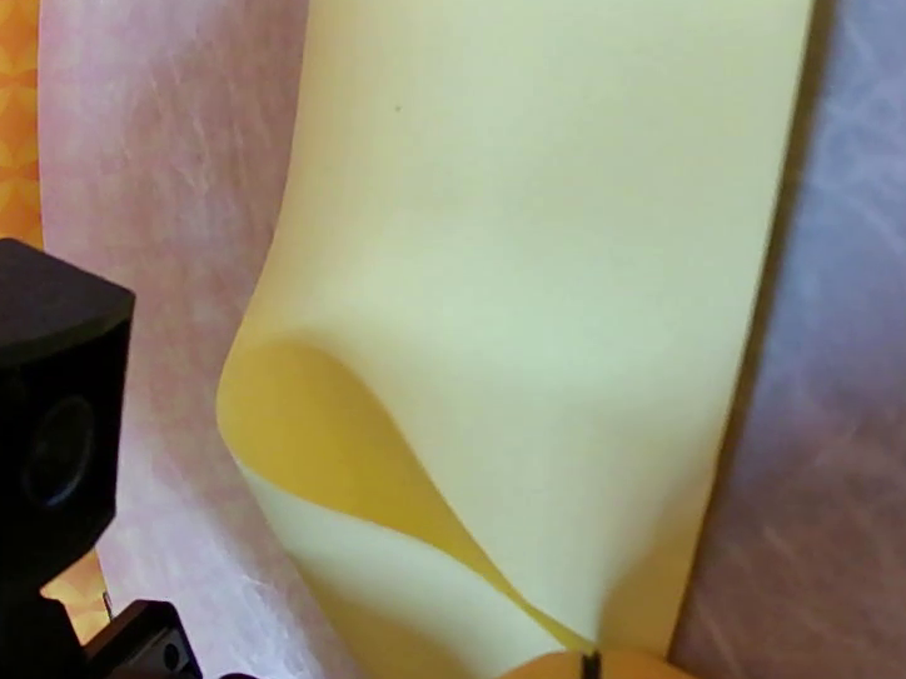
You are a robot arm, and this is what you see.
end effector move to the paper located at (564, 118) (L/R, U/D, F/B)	left by 0 centimetres; up by 6 centimetres; forward by 3 centimetres
